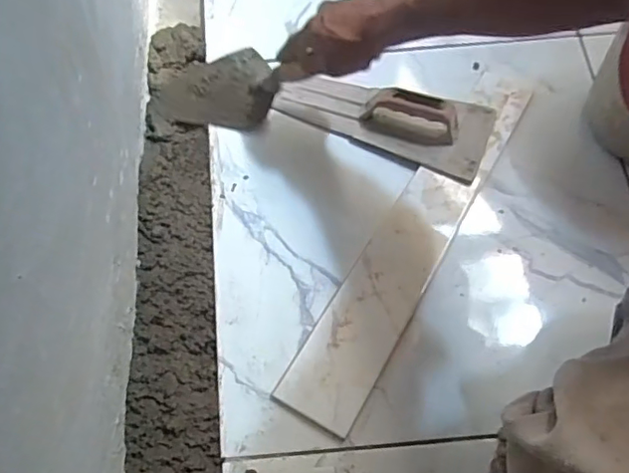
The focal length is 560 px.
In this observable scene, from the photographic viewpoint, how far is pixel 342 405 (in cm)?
56.7

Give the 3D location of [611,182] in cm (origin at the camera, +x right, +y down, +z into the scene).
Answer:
(35.2, -6.2, 68.5)

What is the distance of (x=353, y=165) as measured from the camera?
700 mm

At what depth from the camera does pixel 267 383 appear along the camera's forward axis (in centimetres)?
58.1

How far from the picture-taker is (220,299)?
62.5 centimetres

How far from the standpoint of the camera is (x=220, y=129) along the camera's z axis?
71.6 centimetres

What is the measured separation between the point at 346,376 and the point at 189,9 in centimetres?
57.4

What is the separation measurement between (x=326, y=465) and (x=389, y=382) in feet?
0.347

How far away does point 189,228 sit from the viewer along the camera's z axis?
26.12 inches

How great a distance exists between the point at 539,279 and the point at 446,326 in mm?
127

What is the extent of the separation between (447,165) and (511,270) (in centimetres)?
14.4

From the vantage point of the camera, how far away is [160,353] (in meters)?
0.601

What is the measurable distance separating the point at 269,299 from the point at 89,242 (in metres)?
0.220

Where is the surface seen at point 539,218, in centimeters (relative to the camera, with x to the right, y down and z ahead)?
(26.4, -1.9, 67.1)

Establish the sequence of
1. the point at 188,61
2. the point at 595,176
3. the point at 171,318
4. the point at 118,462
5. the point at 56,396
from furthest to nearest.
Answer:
1. the point at 188,61
2. the point at 595,176
3. the point at 171,318
4. the point at 118,462
5. the point at 56,396

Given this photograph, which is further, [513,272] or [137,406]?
[513,272]

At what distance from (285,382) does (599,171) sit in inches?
17.74

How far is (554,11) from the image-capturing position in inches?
17.41

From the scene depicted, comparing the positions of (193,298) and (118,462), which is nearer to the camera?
(118,462)

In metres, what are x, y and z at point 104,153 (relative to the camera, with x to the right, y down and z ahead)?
(-0.197, -0.077, 0.526)

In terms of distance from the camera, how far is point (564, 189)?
68.7 cm

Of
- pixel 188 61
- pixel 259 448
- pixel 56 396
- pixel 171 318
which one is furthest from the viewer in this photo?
pixel 188 61

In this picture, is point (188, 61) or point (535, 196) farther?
point (188, 61)
